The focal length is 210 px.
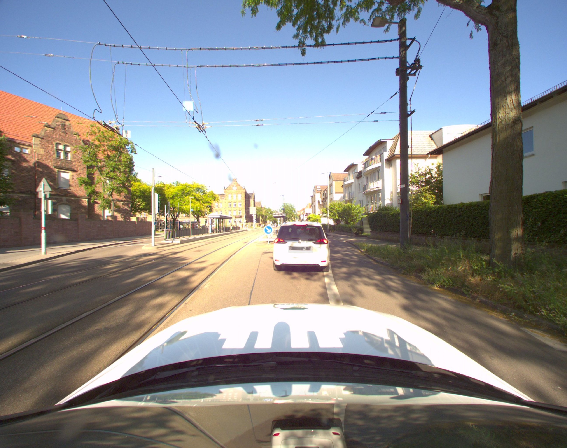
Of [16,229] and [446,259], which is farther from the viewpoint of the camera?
[16,229]

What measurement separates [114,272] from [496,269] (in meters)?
10.9

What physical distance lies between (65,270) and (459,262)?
1265cm

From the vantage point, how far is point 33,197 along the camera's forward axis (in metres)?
28.5

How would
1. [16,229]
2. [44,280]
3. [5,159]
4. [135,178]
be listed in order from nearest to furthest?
[44,280]
[16,229]
[5,159]
[135,178]

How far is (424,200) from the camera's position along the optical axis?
16568 mm

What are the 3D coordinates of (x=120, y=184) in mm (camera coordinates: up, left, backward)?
(5751, 25031, -31887)

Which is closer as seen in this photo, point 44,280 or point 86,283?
point 86,283

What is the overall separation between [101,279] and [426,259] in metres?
9.54

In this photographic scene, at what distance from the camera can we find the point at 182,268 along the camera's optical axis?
7.55 metres

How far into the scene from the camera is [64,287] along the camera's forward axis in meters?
5.64

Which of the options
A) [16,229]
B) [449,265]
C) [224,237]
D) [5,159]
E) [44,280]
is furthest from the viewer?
[224,237]

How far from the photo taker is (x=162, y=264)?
858 cm

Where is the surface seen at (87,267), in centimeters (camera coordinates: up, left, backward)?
(-171, 778, -826)

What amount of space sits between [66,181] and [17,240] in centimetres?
2211

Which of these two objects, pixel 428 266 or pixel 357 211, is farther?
pixel 357 211

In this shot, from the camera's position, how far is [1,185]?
1553 cm

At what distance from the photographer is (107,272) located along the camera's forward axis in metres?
7.32

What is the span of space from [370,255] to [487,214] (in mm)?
5371

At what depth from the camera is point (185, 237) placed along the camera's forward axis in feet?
74.5

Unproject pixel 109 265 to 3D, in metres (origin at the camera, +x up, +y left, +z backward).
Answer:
(-1.73, 7.30, -8.71)

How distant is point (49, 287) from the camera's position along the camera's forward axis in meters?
5.53

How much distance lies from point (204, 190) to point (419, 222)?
54.8 m
